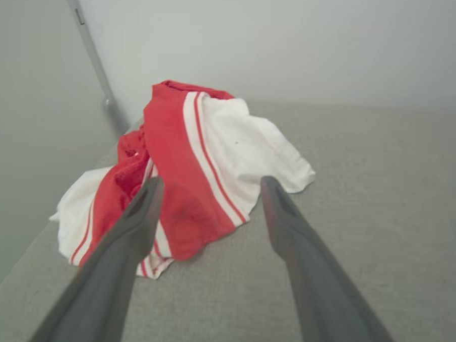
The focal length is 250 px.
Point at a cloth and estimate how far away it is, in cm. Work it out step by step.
Pixel: (205, 146)
Endpoints: (58, 240), (261, 118)
Apparent size = sqrt((261 - 58)^2 + (240 - 118)^2) = 237 px
Physical size: about 22.1 cm
Distance = focal length * physical size / apparent size = 250 * 22.1 / 237 = 23.3 cm
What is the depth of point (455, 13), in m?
0.406
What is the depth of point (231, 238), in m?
0.211
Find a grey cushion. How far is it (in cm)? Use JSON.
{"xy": [422, 203], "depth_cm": 21.7}
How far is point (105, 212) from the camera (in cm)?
20.7
